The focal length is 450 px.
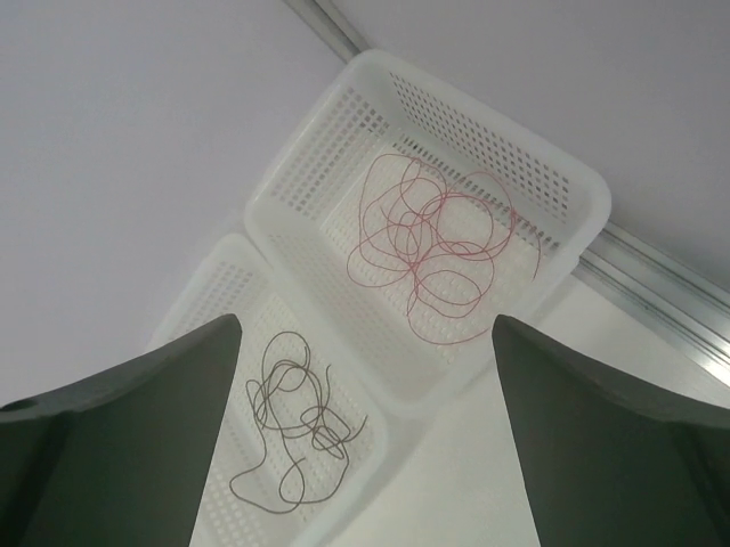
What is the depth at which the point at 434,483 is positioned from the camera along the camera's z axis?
0.466 m

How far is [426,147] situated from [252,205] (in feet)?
0.765

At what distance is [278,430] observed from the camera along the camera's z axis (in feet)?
1.927

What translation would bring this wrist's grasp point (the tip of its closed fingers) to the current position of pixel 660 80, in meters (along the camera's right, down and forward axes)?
(0.142, -0.113, 0.061)

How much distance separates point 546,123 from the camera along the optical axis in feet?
1.160

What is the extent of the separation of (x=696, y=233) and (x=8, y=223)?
614 millimetres

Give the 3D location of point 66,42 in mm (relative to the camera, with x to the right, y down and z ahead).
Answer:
(-257, -203, 378)

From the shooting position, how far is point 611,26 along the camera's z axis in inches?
7.96

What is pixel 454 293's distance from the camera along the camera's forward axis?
0.498 metres

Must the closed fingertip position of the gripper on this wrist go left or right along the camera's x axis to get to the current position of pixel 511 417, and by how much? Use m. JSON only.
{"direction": "right", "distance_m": 0.045}

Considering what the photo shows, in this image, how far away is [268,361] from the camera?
0.625 m

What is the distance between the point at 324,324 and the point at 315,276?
0.086m

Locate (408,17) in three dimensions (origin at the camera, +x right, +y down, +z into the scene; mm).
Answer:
(36, -219, 369)

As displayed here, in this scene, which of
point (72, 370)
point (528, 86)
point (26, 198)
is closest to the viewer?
point (528, 86)

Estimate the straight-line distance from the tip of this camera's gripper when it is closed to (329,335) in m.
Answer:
0.309

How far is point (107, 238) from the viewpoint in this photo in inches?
19.90

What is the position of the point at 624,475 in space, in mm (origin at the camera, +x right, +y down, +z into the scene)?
(44, 33, 74)

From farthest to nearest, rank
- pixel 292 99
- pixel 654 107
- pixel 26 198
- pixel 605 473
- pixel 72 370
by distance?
pixel 72 370
pixel 292 99
pixel 26 198
pixel 654 107
pixel 605 473

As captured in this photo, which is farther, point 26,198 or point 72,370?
point 72,370

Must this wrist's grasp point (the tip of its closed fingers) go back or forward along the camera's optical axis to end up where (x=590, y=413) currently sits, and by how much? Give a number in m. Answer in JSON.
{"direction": "back", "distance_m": 0.064}

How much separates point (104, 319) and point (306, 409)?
28.4cm

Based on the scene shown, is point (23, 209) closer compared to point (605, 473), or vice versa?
point (605, 473)

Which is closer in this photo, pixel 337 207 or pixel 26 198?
pixel 26 198

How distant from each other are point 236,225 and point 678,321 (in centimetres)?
51.1

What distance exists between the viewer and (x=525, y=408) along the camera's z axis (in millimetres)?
121

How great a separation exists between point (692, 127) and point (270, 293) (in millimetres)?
532

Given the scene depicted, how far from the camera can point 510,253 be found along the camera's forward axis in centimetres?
47.5
